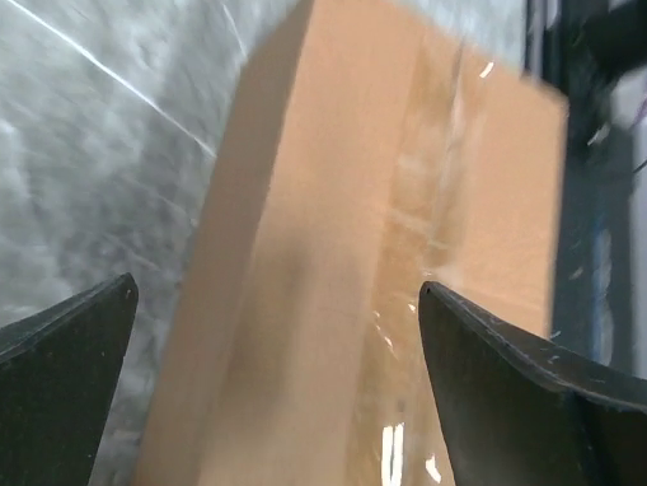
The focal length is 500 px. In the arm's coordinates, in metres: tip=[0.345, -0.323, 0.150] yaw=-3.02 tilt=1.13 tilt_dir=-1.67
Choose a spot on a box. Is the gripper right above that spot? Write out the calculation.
Box: at (390, 162)
Spot straight below the gripper: (232, 299)
Gap right in the picture ≈ 0.068 m
Gap up in the picture ≈ 0.062 m
Picture right, in the arm's axes = (cos(yaw), sin(yaw)) = (cos(-3.02), sin(-3.02)) = (-0.993, -0.121)
Picture up, in the arm's axes = (-sin(yaw), cos(yaw)) = (0.121, -0.993)
Move = gap right × picture right + gap up × picture up = 0.068 × (-0.993, -0.121) + 0.062 × (0.121, -0.993) = (-0.060, -0.070) m
Target = tip + move = (0.345, -0.323) + (-0.060, -0.070) = (0.285, -0.393) m
Length of the move = √((-0.060)² + (-0.070)²) = 0.092 m
Lined up (within 0.02 m)? 0.092 ≥ 0.02, so no
